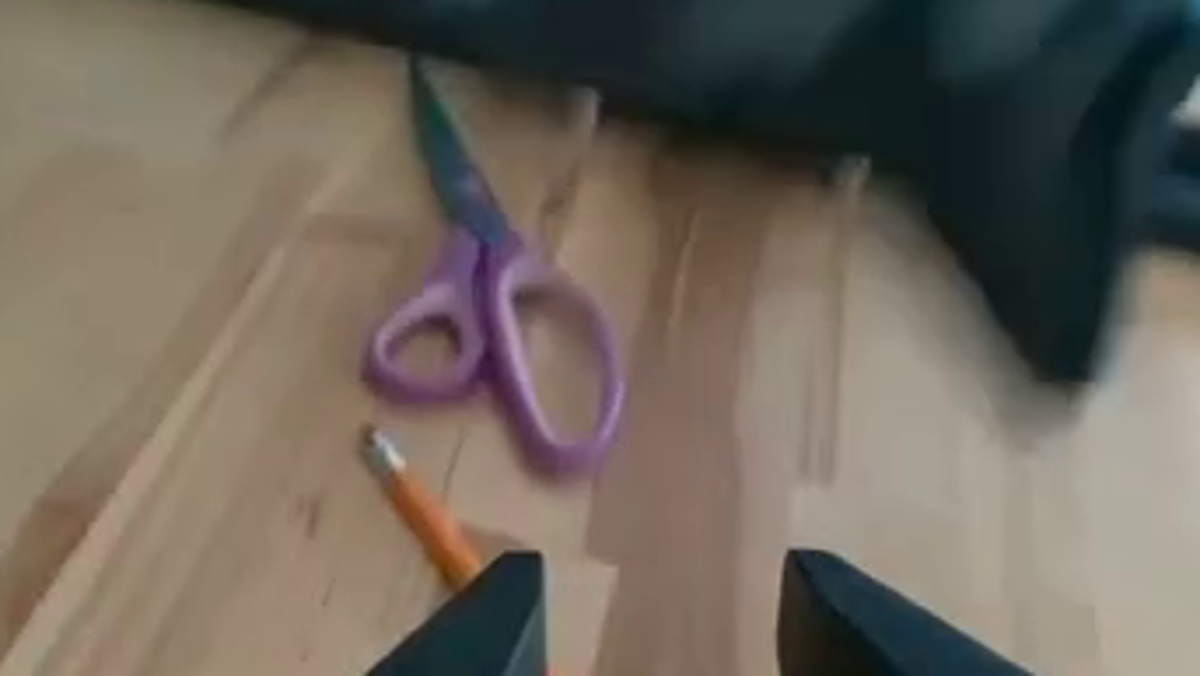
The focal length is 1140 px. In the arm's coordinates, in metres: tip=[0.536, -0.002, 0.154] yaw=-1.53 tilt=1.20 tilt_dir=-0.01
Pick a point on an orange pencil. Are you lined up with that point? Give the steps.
Orange pencil: at (414, 502)
Spot straight below the gripper: below the image
Error right in the image ≈ -0.028 m
Error up in the image ≈ 0.136 m
Image right, in the arm's axes = (cos(yaw), sin(yaw)) = (cos(-1.53), sin(-1.53)) = (0.041, -0.999)
Image up, in the arm's axes = (-sin(yaw), cos(yaw)) = (0.999, 0.041)
Move = error right * image right + error up * image up = -0.028 * (0.041, -0.999) + 0.136 * (0.999, 0.041) = (0.135, 0.034) m
Goal = tip + move = (0.536, -0.002) + (0.135, 0.034) = (0.671, 0.032) m
Length of the move = sqrt(0.135^2 + 0.034^2) = 0.139 m
Lined up (within 0.02 m)? 0.139 >= 0.02, so no
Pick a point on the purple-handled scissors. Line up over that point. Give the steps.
Purple-handled scissors: at (491, 278)
Spot straight below the gripper: below the image
Error right in the image ≈ -0.013 m
Error up in the image ≈ 0.223 m
Image right, in the arm's axes = (cos(yaw), sin(yaw)) = (cos(-1.53), sin(-1.53)) = (0.041, -0.999)
Image up, in the arm's axes = (-sin(yaw), cos(yaw)) = (0.999, 0.041)
Move = error right * image right + error up * image up = -0.013 * (0.041, -0.999) + 0.223 * (0.999, 0.041) = (0.222, 0.022) m
Goal = tip + move = (0.536, -0.002) + (0.222, 0.022) = (0.758, 0.020) m
Length of the move = sqrt(0.222^2 + 0.022^2) = 0.223 m
Lined up before the move (within 0.02 m)? 0.223 >= 0.02, so no
